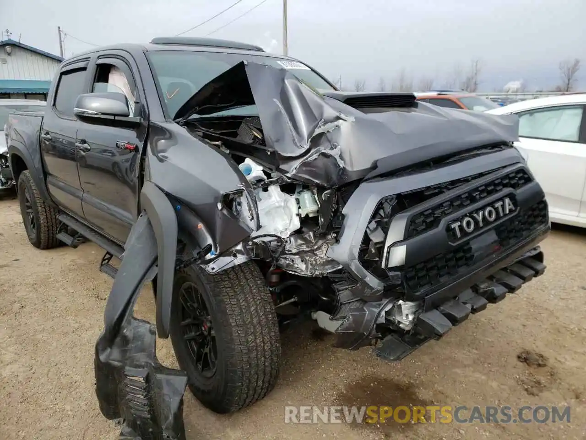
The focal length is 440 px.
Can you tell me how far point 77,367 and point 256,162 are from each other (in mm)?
1776

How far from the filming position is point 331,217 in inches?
77.3

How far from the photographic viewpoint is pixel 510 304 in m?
3.45

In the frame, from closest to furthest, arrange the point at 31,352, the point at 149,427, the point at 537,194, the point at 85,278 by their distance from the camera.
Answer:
1. the point at 149,427
2. the point at 537,194
3. the point at 31,352
4. the point at 85,278

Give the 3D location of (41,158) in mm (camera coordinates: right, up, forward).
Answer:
(-2421, 594, 4195)

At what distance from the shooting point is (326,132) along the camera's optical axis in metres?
1.94

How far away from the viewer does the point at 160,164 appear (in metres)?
2.26

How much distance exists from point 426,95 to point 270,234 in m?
7.38

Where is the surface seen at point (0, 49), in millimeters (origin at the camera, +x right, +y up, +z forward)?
(-16613, 9666, 24734)

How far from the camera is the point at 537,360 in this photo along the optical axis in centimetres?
275

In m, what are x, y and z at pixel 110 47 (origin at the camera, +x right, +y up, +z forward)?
(-1.36, 1.29, 3.25)

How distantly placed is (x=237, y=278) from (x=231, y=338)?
0.28 m

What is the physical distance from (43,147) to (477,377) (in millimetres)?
4058

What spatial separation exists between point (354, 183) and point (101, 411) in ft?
5.18

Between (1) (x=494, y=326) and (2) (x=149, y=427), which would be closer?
(2) (x=149, y=427)

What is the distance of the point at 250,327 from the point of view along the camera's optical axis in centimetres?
204

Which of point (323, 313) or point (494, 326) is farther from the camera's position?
point (494, 326)

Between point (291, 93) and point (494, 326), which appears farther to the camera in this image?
point (494, 326)

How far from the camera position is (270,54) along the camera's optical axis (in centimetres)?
364

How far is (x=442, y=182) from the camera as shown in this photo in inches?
80.7

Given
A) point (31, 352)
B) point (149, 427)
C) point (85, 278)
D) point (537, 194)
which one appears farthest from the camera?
point (85, 278)

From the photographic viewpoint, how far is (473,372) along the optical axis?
2.64m

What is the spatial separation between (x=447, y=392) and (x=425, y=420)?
0.28 metres
